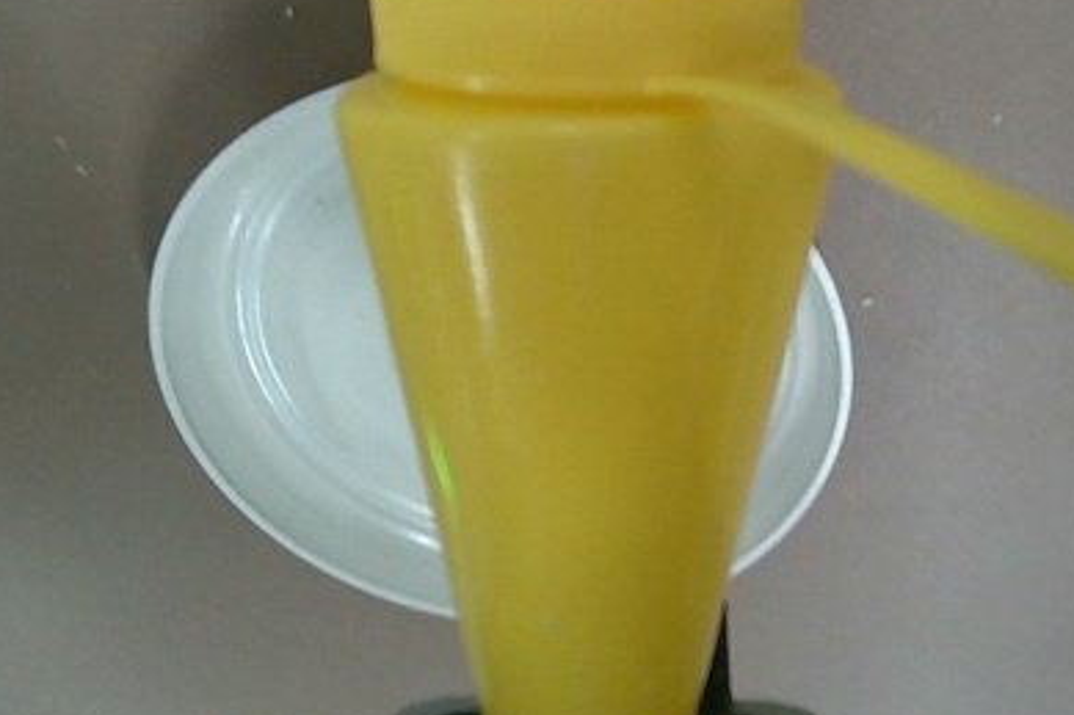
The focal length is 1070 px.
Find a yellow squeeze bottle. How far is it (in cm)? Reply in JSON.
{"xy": [592, 238], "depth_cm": 8.5}
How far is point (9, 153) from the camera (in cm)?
29.8
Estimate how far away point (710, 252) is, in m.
0.089
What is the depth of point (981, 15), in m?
0.275
